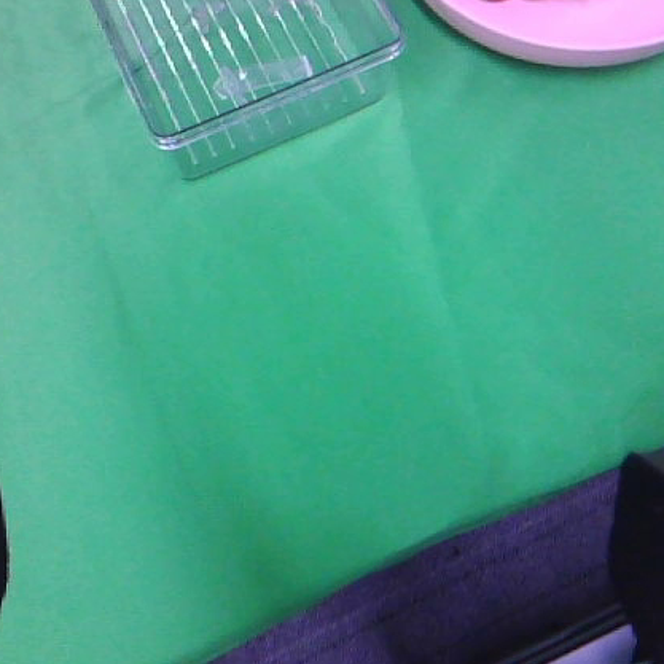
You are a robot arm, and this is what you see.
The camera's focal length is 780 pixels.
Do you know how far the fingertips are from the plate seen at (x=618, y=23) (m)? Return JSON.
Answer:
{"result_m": 0.404}
